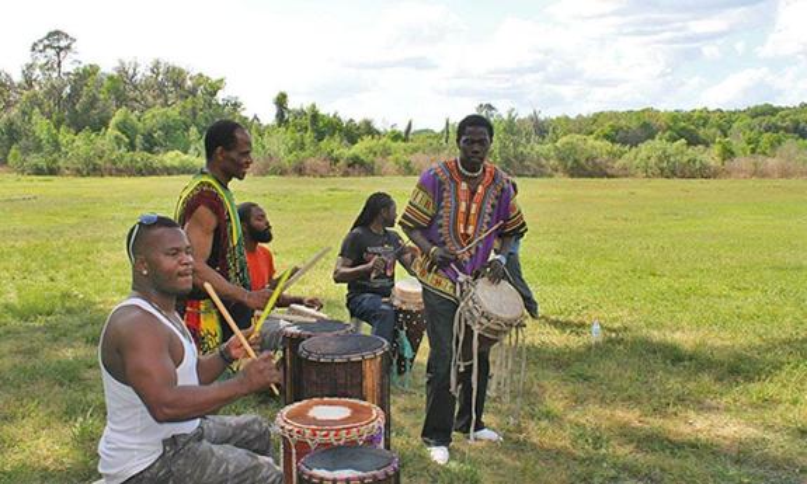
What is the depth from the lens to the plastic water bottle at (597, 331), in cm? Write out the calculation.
Edge pixels: (595, 319), (596, 343)
Physical span parallel to the image plane ≈ 23.1 cm
Apparent span = sqrt((596 - 595)^2 + (343 - 319)^2) = 24 px
Focal length ≈ 870 px
Distance from the camera = focal length * physical span / apparent span = 870 * 23.1 / 24 = 837.4 cm
